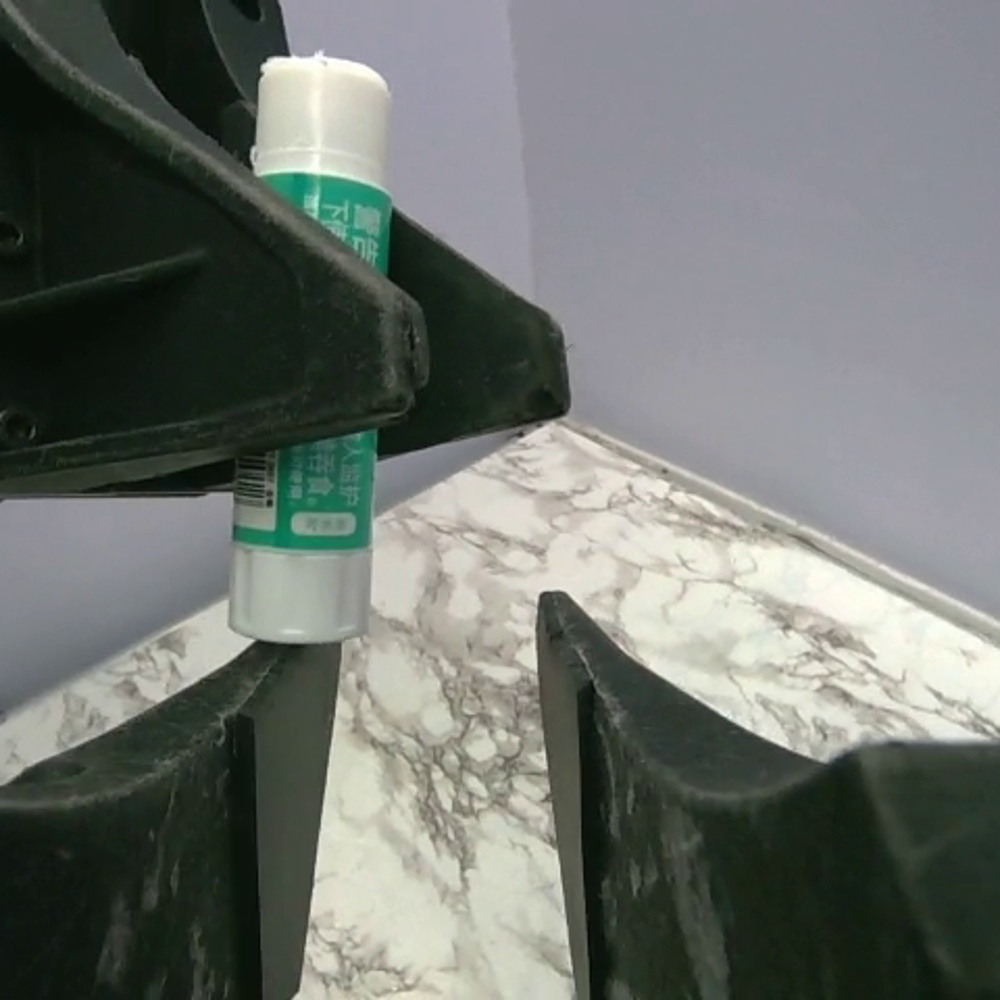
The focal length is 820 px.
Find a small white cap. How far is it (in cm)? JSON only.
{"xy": [323, 109], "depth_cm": 10.2}
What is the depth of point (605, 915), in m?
0.091
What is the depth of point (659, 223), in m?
0.732
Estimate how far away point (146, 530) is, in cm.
73.6
